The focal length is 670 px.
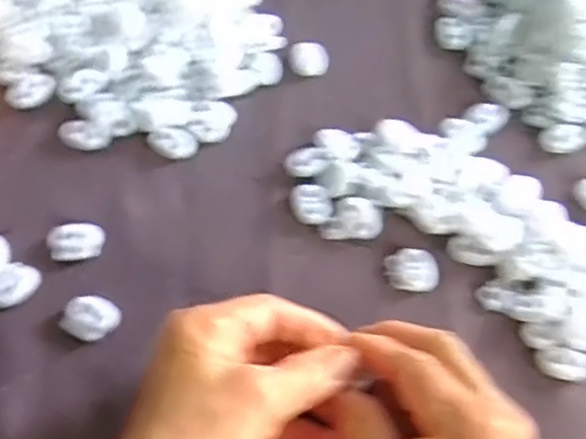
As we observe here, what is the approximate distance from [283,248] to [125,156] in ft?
0.336

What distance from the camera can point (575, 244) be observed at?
34.9cm

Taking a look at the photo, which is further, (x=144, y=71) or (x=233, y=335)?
(x=144, y=71)

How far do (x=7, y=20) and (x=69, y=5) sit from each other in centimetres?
3.7

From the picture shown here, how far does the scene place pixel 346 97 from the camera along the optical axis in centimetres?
38.9

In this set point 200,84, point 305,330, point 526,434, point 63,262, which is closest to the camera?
point 526,434

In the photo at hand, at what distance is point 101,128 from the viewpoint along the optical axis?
1.213ft

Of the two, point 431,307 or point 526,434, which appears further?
point 431,307

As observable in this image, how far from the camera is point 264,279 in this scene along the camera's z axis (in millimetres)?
346

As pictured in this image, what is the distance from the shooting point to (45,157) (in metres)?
0.369

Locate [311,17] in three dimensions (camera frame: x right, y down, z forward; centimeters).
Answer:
(1.1, -12.5, 41.5)

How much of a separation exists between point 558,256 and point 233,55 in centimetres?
21.1

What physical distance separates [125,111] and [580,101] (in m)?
0.262

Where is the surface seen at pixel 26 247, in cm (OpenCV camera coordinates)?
(-13.7, 1.4, 34.2)

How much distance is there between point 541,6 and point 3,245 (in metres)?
0.335

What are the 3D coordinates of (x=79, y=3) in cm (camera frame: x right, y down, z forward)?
(-12.7, -12.9, 39.8)

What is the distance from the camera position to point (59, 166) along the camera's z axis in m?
0.367

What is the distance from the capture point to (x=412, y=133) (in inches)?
14.69

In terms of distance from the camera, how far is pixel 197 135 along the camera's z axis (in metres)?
0.373

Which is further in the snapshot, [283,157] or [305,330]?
[283,157]

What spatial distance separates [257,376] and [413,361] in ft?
0.214

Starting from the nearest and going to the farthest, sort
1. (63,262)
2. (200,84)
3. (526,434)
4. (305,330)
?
(526,434) → (305,330) → (63,262) → (200,84)

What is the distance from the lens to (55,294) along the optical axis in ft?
1.093
